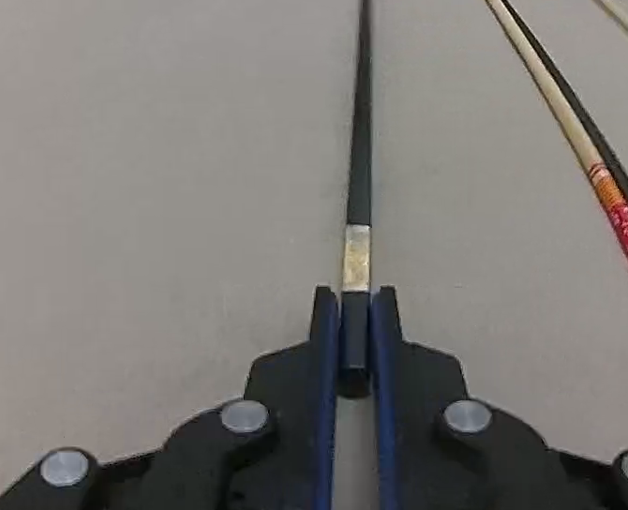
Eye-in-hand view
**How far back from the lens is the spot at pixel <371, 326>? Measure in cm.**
11.6 centimetres.

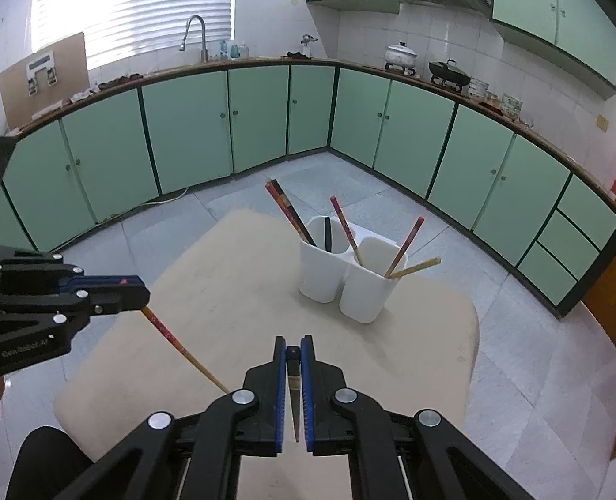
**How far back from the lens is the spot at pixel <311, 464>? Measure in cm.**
26.0 centimetres.

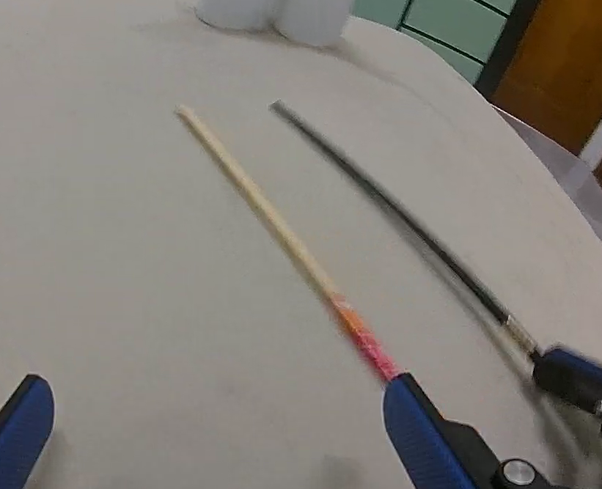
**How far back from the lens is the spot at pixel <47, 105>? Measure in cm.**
22.4 centimetres.

